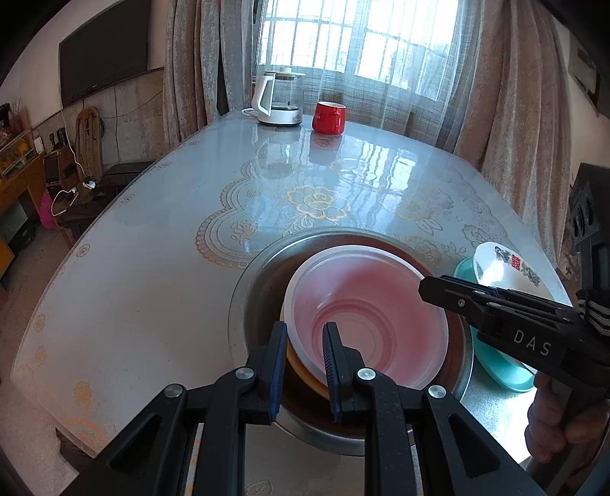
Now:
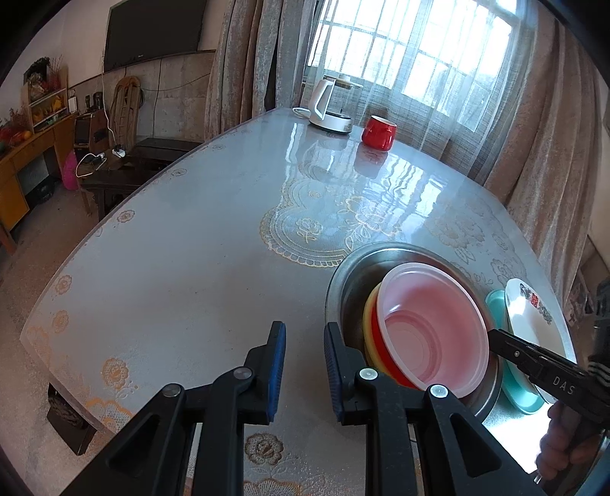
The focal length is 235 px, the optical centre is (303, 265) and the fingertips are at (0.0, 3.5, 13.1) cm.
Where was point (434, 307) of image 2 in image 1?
[378, 289]
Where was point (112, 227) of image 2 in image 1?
[73, 263]
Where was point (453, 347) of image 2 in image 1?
[406, 333]
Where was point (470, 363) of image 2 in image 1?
[429, 344]
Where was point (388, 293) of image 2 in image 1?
[312, 284]
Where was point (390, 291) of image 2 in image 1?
[315, 281]
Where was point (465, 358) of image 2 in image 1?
[423, 339]
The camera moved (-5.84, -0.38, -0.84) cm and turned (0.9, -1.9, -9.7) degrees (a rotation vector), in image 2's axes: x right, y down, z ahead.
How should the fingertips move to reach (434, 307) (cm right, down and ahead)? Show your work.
In image 1: (378, 289)
Lens distortion: too large to triangulate
Depth by eye ≈ 19.0 cm
Right of the camera ≈ 12.1 cm
Down from the camera ≈ 3.8 cm
Offset = (right, down, depth) - fingertips = (12.1, 3.8, 19.0) - (0.0, 3.5, 13.1) = (12.1, 0.3, 5.9) cm
Between the fingers? no
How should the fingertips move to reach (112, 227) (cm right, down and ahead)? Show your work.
In image 1: (73, 263)
Lens distortion: too large to triangulate
Depth by eye ≈ 21.2 cm
Right of the camera ≈ -23.2 cm
Down from the camera ≈ -4.6 cm
Offset = (right, down, depth) - fingertips = (-23.2, -4.6, 21.2) - (0.0, 3.5, 13.1) = (-23.2, -8.1, 8.1) cm
Between the fingers? no
